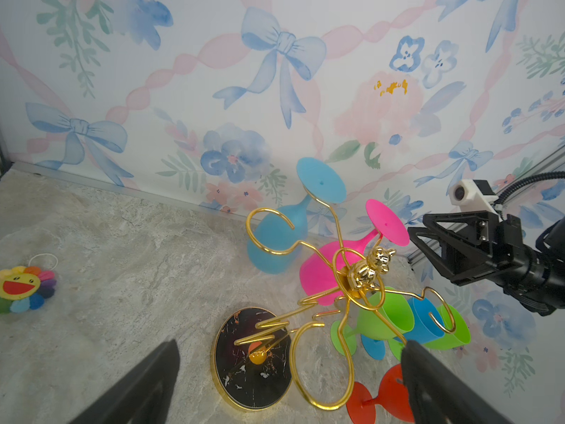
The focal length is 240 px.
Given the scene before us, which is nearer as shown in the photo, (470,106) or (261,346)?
(261,346)

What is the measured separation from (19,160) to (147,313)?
1.237ft

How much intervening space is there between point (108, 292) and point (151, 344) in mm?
105

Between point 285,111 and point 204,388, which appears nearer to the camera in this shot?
point 204,388

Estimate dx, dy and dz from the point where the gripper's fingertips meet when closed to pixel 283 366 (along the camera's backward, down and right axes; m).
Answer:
(-0.331, 0.209, -0.001)

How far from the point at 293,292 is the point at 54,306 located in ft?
1.366

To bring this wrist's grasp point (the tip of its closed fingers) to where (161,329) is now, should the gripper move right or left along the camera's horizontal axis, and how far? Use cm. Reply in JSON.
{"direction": "left", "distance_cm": 20.0}

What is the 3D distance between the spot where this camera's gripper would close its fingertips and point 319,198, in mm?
204

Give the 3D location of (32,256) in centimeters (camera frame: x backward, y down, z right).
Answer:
(-37.1, 6.4, -38.0)

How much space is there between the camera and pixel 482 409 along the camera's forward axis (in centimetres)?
5.8

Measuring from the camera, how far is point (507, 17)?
414mm

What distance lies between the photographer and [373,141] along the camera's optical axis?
55.6cm

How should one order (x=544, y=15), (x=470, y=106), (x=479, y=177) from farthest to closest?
(x=479, y=177)
(x=470, y=106)
(x=544, y=15)

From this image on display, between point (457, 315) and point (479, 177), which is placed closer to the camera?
point (457, 315)

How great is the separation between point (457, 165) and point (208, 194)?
2.210 feet

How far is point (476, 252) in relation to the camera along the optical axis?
0.287m

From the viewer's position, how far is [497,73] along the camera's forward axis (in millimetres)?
481

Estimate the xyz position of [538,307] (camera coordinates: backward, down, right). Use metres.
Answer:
(-0.298, 0.117, 0.335)

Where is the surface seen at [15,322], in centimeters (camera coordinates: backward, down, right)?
(-32.0, 13.7, -35.2)

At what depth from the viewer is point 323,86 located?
454mm

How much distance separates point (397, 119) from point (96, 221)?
63.8cm

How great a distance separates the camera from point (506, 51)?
0.454 m

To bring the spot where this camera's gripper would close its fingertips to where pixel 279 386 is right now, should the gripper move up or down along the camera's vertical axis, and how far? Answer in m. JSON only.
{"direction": "down", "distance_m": 0.228}

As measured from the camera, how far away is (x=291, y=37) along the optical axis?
39.3 centimetres

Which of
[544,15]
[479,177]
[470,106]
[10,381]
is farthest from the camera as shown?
[479,177]

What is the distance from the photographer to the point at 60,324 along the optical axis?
0.339 metres

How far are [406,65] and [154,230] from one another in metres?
0.576
